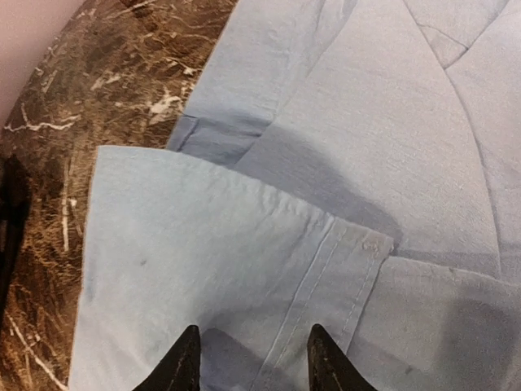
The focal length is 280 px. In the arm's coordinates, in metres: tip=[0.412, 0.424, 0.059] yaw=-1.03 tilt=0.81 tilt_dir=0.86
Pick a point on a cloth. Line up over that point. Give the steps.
Cloth: pixel (389, 130)
Spot straight below the gripper: (267, 330)
Error right in the image: about 0.060 m
Error up in the image: about 0.085 m
Image right, in the arm's axes = (cos(yaw), sin(yaw)) = (cos(-1.03), sin(-1.03)) = (0.515, -0.857)
Image up, in the arm's axes = (-sin(yaw), cos(yaw)) = (0.857, 0.515)
Move = error right * image right + error up * image up = 0.060 * (0.515, -0.857) + 0.085 * (0.857, 0.515) = (0.104, -0.008) m
New position = tip + move = (0.412, 0.424) + (0.104, -0.008) = (0.516, 0.416) m
Distance to move = sqrt(0.104^2 + (-0.008)^2) = 0.104 m
Lined up already (within 0.02 m)? 0.104 >= 0.02, so no
